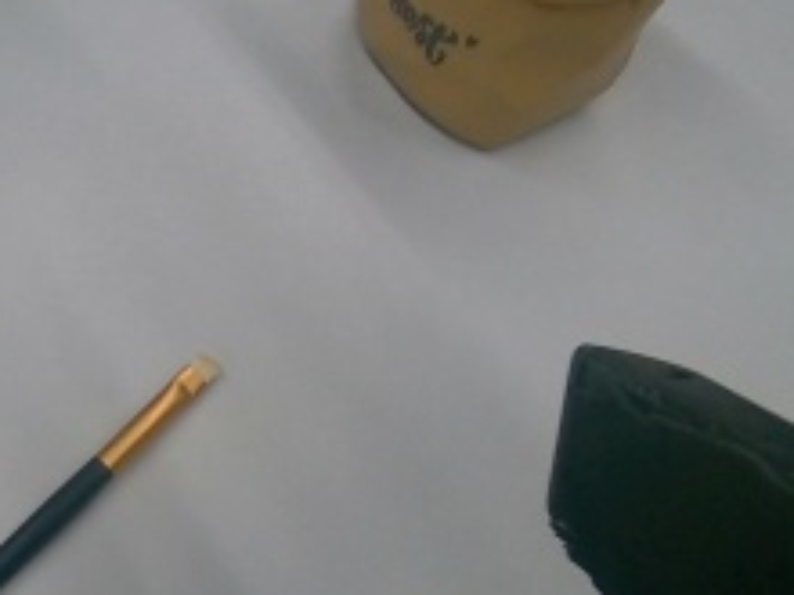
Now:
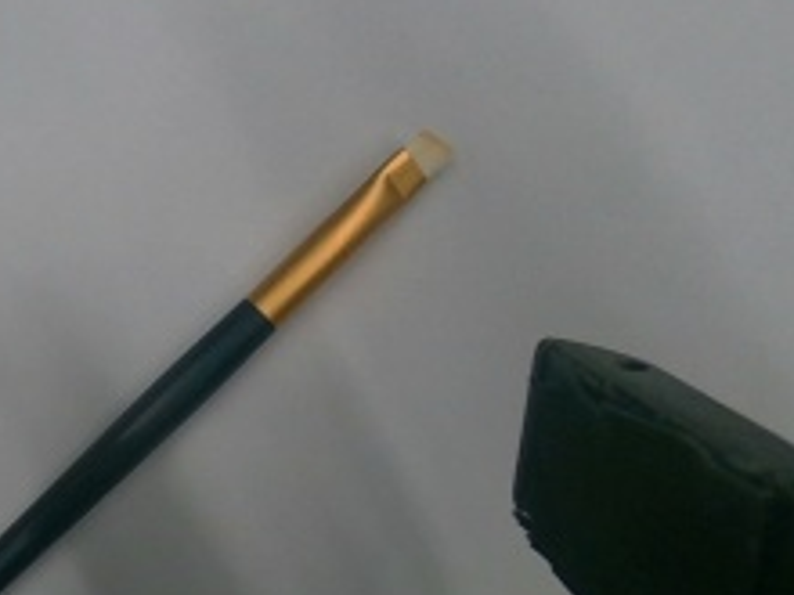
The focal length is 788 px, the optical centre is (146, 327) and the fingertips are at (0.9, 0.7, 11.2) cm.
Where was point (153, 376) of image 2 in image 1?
[35, 511]
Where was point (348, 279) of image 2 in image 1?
[162, 445]
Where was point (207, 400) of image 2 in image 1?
[72, 525]
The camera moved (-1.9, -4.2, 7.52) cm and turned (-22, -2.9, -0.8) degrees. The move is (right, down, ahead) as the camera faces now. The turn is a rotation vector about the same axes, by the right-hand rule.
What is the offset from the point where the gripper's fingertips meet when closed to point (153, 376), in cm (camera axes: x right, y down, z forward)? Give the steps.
Same point in image 1: (35, 511)
Lens distortion: small
Corrected for the turn = (35, 511) rotated by (22, 2.9, 0.8) degrees = (77, 203)
Disparity in y = 203 - 376 = -173 px
Pixels from centre = 203 - 327 = -124 px
Depth = (focal length × move down - pixels from centre × move ahead) / disparity = (788 × (-4.2) - (-124) × 7.52) / (-173) = (-3309.6 - (-932.48)) / (-173) = -2377.12 / (-173) = 13.7 cm
Right of the camera = (x - centre x) × depth / focal length = (153 - 146) × 13.7 / 788 = 0.1 cm
Down from the camera = (y - centre y) × depth / focal length = (376 - 327) × 13.7 / 788 = 0.9 cm
Offset = (right, down, depth) - fingertips = (0.1, 0.9, 13.7) - (0.9, 0.7, 11.2) = (-0.8, 0.2, 2.5) cm
Is that point where the fingertips would close? no
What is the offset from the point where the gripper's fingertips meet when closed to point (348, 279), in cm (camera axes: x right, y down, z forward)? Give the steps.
Same point in image 1: (162, 445)
Lens distortion: small
Corrected for the turn = (162, 445) rotated by (22, 2.9, 0.8) degrees = (204, 138)
Disparity in x = 204 - 348 = -144 px
Pixels from centre = 204 - 146 = 58 px
Depth = (focal length × move right - pixels from centre × move ahead) / disparity = (788 × (-1.9) - 58 × 7.52) / (-144) = (-1497.2 - 436.16) / (-144) = -1933.36 / (-144) = 13.4 cm
Right of the camera = (x - centre x) × depth / focal length = (348 - 146) × 13.4 / 788 = 3.4 cm
Down from the camera = (y - centre y) × depth / focal length = (279 - 327) × 13.4 / 788 = -0.8 cm
Offset = (right, down, depth) - fingertips = (3.4, -0.8, 13.4) - (0.9, 0.7, 11.2) = (2.5, -1.5, 2.2) cm
Is that point where the fingertips would close? no
